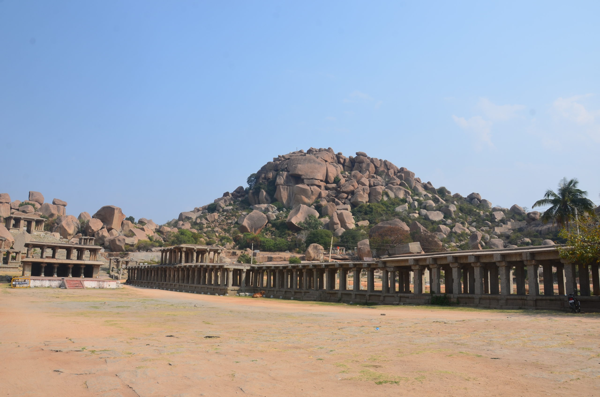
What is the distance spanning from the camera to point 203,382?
737cm

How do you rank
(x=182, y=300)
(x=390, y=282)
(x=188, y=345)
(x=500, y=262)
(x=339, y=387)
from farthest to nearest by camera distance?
(x=182, y=300), (x=390, y=282), (x=500, y=262), (x=188, y=345), (x=339, y=387)

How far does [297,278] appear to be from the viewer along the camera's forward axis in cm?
4288

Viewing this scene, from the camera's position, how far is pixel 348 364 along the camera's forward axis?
8.85 meters

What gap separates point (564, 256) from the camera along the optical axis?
21781 mm

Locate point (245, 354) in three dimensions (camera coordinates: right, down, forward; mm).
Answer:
(-1251, 3572, 9891)

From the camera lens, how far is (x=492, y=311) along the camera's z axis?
22.3 meters

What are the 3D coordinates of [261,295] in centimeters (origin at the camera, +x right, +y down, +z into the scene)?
(-404, 1028, 4556)

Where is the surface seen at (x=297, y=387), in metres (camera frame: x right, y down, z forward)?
(-0.04, 3.12, 7.14)

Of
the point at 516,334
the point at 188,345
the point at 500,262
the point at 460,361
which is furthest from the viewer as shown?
the point at 500,262

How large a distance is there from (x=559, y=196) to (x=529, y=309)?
30.3 m

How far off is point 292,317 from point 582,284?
17379 mm

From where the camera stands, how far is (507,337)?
41.0 ft

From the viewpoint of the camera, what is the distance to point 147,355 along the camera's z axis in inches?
374

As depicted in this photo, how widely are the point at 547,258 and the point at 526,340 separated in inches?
505

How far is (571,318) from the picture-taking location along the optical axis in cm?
1761

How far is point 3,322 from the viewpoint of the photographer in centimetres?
1592

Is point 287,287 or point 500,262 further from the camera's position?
point 287,287

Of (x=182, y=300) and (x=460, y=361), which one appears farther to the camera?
(x=182, y=300)

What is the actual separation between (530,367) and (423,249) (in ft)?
239

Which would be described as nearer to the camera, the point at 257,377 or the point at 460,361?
the point at 257,377

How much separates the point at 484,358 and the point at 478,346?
1.60 m

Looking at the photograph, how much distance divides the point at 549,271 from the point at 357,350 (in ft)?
64.7
